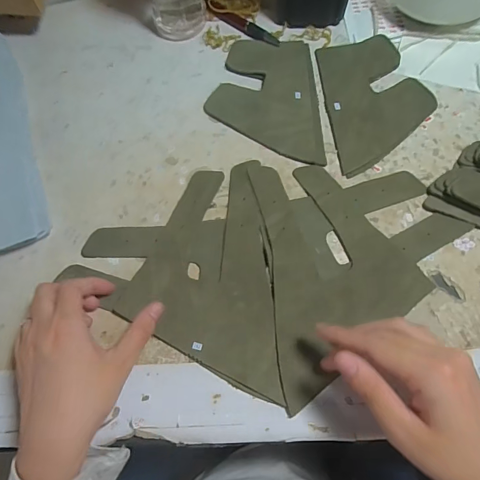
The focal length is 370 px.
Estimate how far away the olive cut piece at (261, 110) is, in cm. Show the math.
Edges: (301, 41), (301, 162)
Real span ≈ 12.6 cm
Apparent span = 162 - 41 = 121 px
Depth = focal length * real span / apparent span = 370 * 12.6 / 121 = 38.5 cm
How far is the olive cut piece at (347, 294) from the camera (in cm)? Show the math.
Edges: (298, 167), (298, 412)
Real span ≈ 21.2 cm
Apparent span = 412 - 167 = 245 px
Depth = focal length * real span / apparent span = 370 * 21.2 / 245 = 32.0 cm
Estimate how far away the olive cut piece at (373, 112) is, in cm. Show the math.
Edges: (326, 47), (358, 174)
Real span ≈ 13.4 cm
Apparent span = sqrt((358 - 326)^2 + (174 - 47)^2) = 131 px
Depth = focal length * real span / apparent span = 370 * 13.4 / 131 = 37.8 cm
